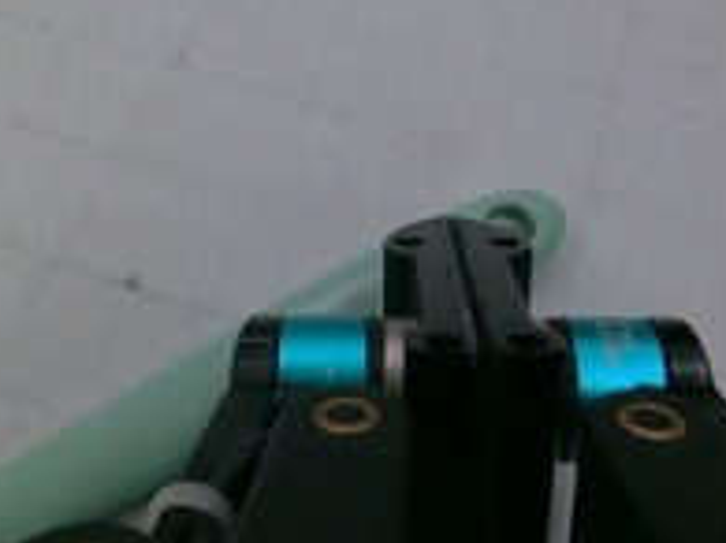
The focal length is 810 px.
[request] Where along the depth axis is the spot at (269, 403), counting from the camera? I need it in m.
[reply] 0.076
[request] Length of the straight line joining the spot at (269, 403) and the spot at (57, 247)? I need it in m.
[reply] 0.058
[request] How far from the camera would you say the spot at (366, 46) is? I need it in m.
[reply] 0.139
